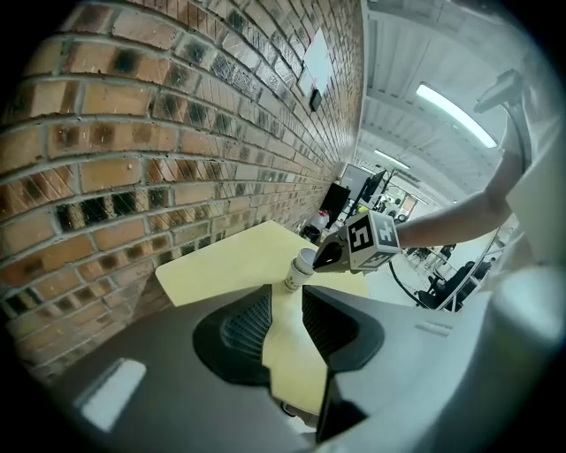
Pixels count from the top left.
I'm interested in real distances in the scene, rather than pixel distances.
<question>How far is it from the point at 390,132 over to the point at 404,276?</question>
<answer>350.3 cm</answer>
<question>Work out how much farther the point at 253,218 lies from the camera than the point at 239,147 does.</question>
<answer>28.1 cm</answer>
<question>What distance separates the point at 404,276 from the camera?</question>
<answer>232.6 cm</answer>
